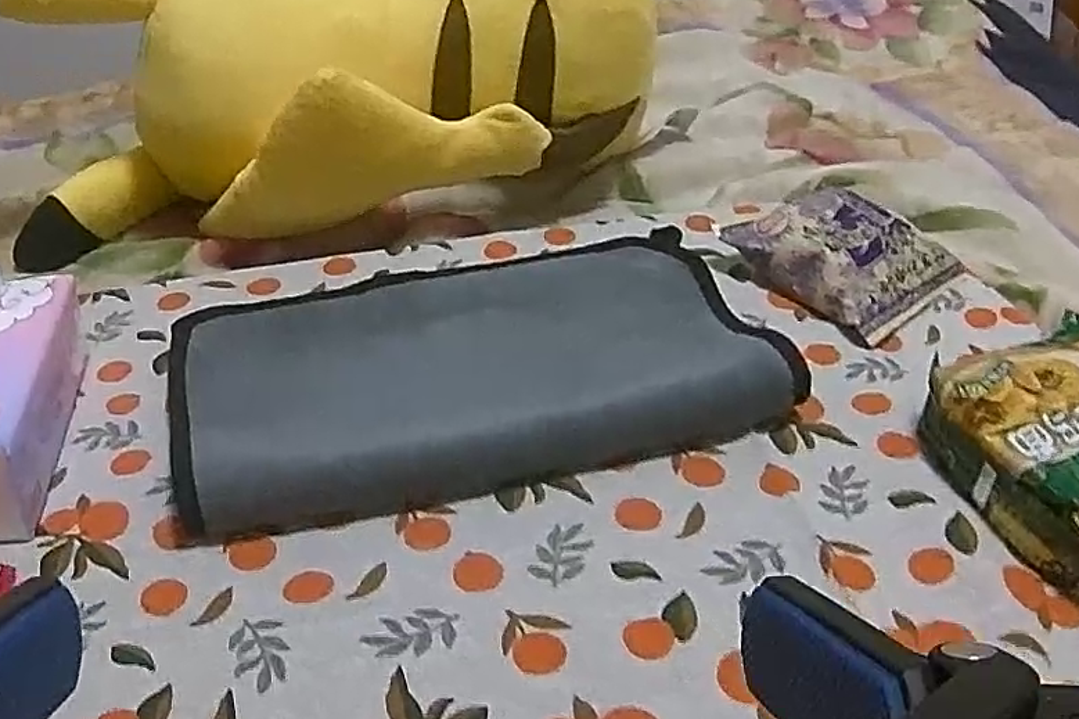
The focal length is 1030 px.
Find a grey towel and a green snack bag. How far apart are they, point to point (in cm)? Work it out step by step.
Grey towel: pixel (466, 381), depth: about 50.9 cm
Green snack bag: pixel (1075, 450), depth: about 38.8 cm
Offset across the image: about 26.9 cm
Depth offset = 50.9 - 38.8 = 12.1 cm
Straight-line distance = sqrt(offset across the image^2 + depth offset^2) = sqrt(26.9^2 + 12.1^2) = 29.5 cm
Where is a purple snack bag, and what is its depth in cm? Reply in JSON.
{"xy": [853, 256], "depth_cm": 56.5}
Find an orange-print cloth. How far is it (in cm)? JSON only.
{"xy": [410, 707], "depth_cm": 36.5}
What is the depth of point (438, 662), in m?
0.382
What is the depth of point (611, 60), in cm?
70.9
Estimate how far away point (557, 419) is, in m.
0.470
